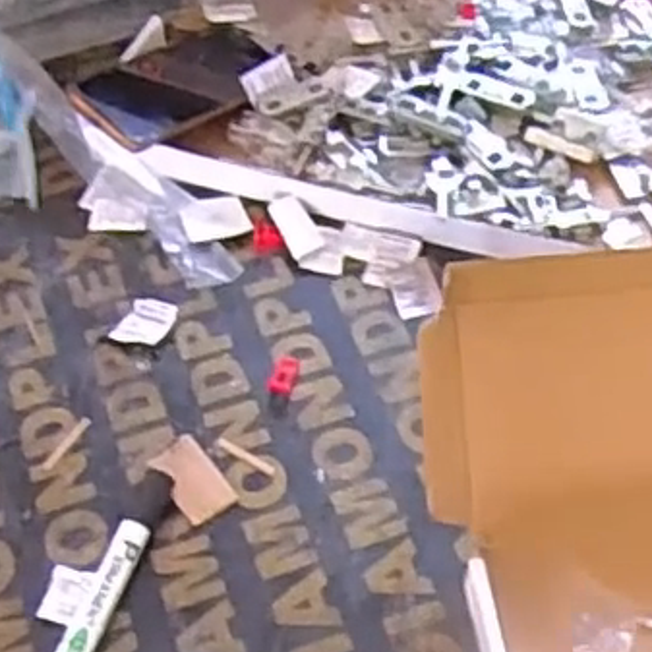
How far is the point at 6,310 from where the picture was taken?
2.455ft

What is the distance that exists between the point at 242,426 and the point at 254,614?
12.1 cm

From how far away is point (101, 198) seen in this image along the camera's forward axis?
805 millimetres

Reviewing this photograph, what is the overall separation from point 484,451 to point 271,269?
0.213 metres

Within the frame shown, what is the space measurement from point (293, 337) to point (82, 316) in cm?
13.7

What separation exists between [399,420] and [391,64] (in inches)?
12.10

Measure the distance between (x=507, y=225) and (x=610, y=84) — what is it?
17.0cm

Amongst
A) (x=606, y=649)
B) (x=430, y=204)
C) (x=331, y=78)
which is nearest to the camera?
(x=606, y=649)

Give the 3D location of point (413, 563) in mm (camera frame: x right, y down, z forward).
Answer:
(48, 130, 633)

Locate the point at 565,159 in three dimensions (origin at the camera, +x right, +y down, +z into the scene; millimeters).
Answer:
(166, -115, 808)

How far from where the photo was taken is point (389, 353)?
2.370ft

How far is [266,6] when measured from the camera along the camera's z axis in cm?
92.5

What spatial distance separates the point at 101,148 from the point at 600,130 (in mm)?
348

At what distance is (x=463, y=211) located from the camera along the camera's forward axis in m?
0.773

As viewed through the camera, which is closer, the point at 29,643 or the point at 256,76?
the point at 29,643

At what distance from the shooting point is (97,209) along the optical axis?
799 mm

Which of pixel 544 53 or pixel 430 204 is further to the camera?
pixel 544 53

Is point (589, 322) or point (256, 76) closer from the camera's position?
point (589, 322)

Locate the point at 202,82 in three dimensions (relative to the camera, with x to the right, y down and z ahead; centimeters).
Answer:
(-9.6, -19.0, 90.8)

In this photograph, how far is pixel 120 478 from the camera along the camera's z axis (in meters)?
0.668

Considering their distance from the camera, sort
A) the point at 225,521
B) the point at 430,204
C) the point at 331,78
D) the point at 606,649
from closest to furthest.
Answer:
the point at 606,649 → the point at 225,521 → the point at 430,204 → the point at 331,78

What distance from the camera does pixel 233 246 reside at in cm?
77.3

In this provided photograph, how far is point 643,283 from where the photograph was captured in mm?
645
